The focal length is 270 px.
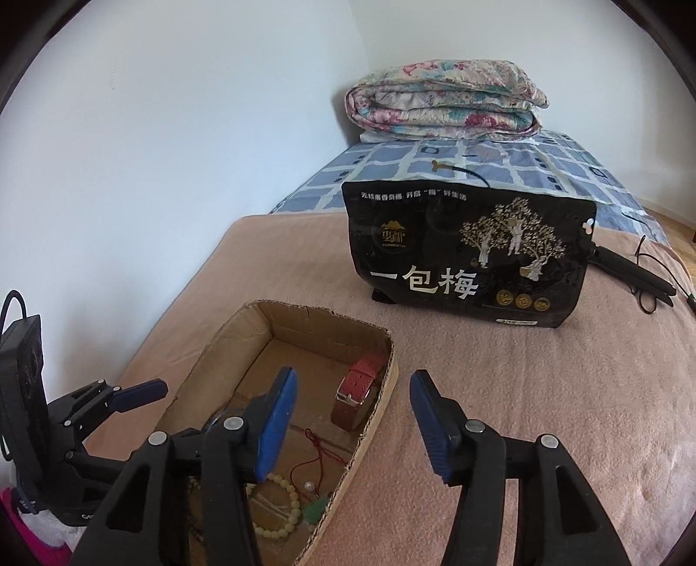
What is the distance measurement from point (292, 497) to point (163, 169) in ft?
1.771

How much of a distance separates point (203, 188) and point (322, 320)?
436 millimetres

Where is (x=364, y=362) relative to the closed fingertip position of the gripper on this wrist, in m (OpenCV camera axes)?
(0.010, 0.007, 0.065)

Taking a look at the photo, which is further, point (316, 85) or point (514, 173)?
point (316, 85)

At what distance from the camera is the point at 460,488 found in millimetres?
158

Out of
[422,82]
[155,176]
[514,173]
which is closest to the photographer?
[155,176]

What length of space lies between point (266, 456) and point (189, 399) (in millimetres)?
202

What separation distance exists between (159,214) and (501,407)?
0.575m

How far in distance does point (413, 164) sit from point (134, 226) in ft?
2.200

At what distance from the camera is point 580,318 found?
22.2 cm

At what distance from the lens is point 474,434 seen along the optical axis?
2.82 inches

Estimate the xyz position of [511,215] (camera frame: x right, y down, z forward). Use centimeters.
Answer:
(13.1, -7.0, 18.0)

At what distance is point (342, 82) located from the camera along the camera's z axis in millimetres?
836

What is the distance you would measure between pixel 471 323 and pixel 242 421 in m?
0.247

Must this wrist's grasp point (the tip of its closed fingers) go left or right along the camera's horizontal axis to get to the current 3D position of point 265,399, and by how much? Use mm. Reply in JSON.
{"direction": "left", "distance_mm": 33}

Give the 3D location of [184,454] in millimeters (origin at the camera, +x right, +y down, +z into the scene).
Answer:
(-53, 49, 64)

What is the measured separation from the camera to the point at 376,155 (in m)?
0.772

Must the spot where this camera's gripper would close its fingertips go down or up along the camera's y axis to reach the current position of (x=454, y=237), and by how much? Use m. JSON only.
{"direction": "up", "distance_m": 0.094}

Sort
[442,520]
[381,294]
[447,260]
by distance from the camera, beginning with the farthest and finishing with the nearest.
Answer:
[381,294] > [447,260] > [442,520]

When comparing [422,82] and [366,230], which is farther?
[422,82]

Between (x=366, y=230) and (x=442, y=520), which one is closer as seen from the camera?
(x=442, y=520)

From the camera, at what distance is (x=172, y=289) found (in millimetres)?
438

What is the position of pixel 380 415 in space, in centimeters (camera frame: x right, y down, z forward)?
(2.5, 9.0, 20.2)

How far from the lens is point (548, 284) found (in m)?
0.195

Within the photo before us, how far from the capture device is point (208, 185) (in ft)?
1.540

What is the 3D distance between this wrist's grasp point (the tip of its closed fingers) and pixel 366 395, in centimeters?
5.7

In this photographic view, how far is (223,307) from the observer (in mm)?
378
